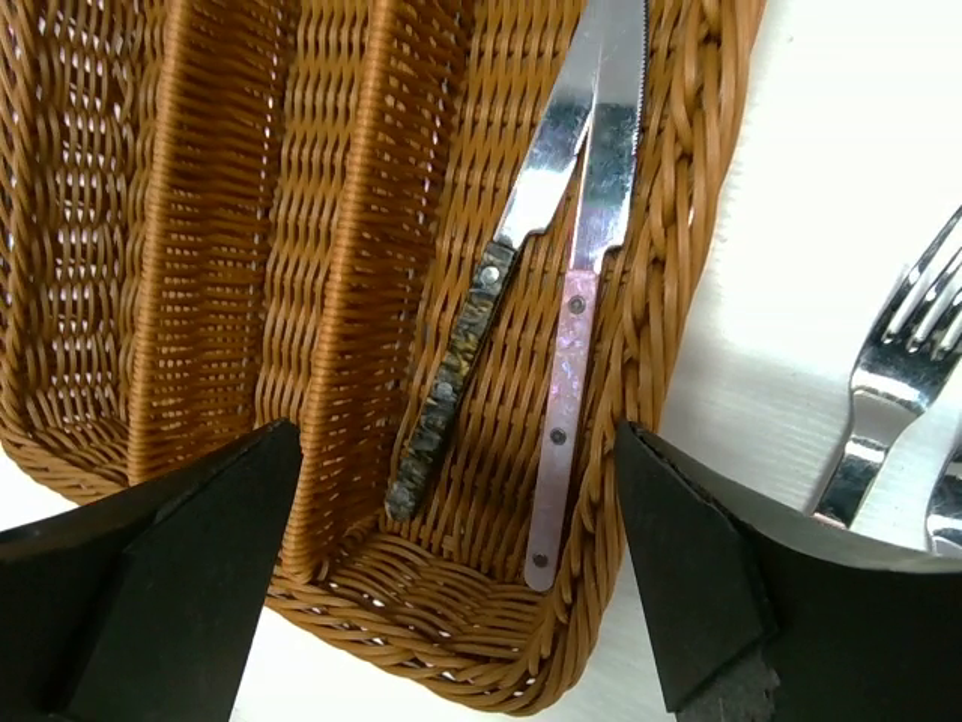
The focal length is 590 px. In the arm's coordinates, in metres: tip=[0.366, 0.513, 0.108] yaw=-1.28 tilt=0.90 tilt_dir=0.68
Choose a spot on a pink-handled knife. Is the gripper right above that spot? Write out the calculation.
Pink-handled knife: pixel (570, 378)
Going straight down, the gripper lands at: (546, 404)
Error right in the image ~ 0.008 m
Error up in the image ~ 0.010 m
Image right, in the arm's axes = (cos(yaw), sin(yaw)) = (cos(-1.28), sin(-1.28)) = (0.287, -0.958)
Image up, in the arm's axes = (-sin(yaw), cos(yaw)) = (0.958, 0.287)
Move = error right * image right + error up * image up = 0.008 * (0.287, -0.958) + 0.010 * (0.958, 0.287) = (0.012, -0.005) m
Goal = tip + move = (0.366, 0.513) + (0.012, -0.005) = (0.378, 0.508) m
Length of the move = sqrt(0.012**2 + (-0.005)**2) = 0.013 m
Lined up (within 0.02 m)? 0.013 < 0.02, so yes
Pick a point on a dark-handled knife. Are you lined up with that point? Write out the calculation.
Dark-handled knife: pixel (453, 363)
Going straight down, the gripper lands at: (546, 404)
Error right in the image ~ -0.036 m
Error up in the image ~ 0.014 m
Image right, in the arm's axes = (cos(yaw), sin(yaw)) = (cos(-1.28), sin(-1.28)) = (0.287, -0.958)
Image up, in the arm's axes = (-sin(yaw), cos(yaw)) = (0.958, 0.287)
Move = error right * image right + error up * image up = -0.036 * (0.287, -0.958) + 0.014 * (0.958, 0.287) = (0.003, 0.039) m
Goal = tip + move = (0.366, 0.513) + (0.003, 0.039) = (0.369, 0.552) m
Length of the move = sqrt(0.003**2 + 0.039**2) = 0.039 m
Lined up (within 0.02 m)? 0.039 >= 0.02, so no
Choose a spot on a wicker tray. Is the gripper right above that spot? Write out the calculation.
Wicker tray: pixel (212, 226)
Going straight down, the gripper lands at: (546, 404)
Error right in the image ~ -0.132 m
Error up in the image ~ 0.067 m
Image right, in the arm's axes = (cos(yaw), sin(yaw)) = (cos(-1.28), sin(-1.28)) = (0.287, -0.958)
Image up, in the arm's axes = (-sin(yaw), cos(yaw)) = (0.958, 0.287)
Move = error right * image right + error up * image up = -0.132 * (0.287, -0.958) + 0.067 * (0.958, 0.287) = (0.026, 0.146) m
Goal = tip + move = (0.366, 0.513) + (0.026, 0.146) = (0.392, 0.659) m
Length of the move = sqrt(0.026**2 + 0.146**2) = 0.148 m
Lined up (within 0.02 m)? 0.148 >= 0.02, so no
